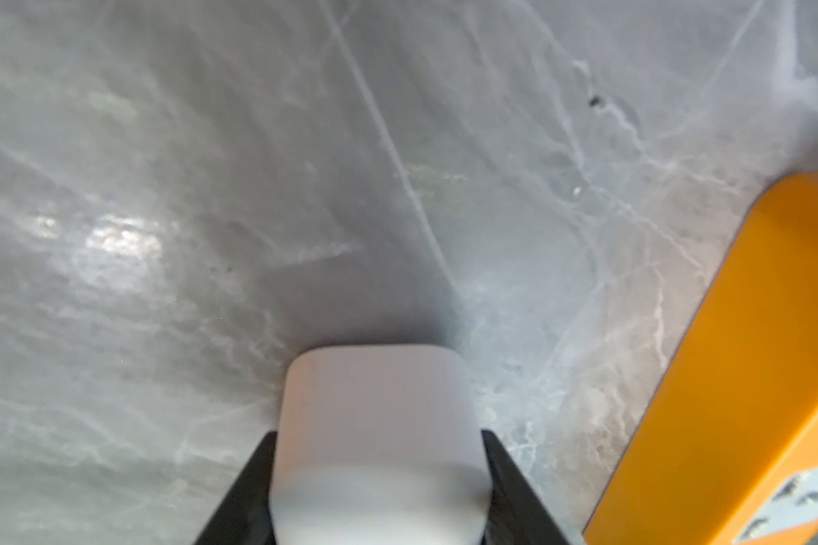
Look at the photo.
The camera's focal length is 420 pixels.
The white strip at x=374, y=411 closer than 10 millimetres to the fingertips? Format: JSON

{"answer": false}

